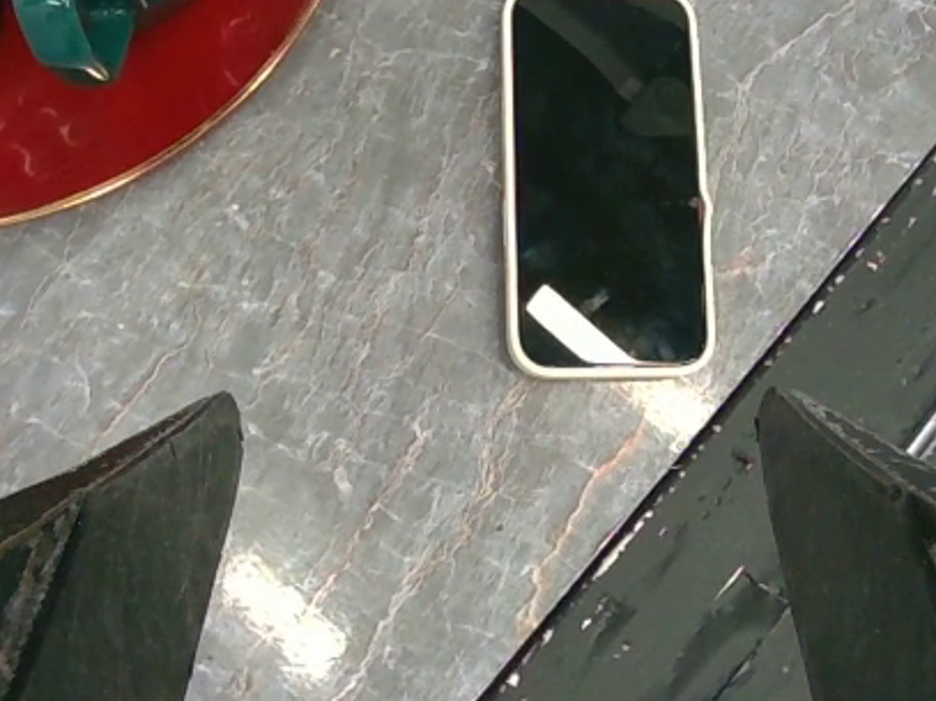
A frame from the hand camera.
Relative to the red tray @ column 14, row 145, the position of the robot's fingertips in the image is lower.
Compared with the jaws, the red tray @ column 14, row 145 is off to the left.
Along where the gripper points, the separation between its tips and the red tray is 16.8 centimetres.
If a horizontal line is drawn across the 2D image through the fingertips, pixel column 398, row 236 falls above it.
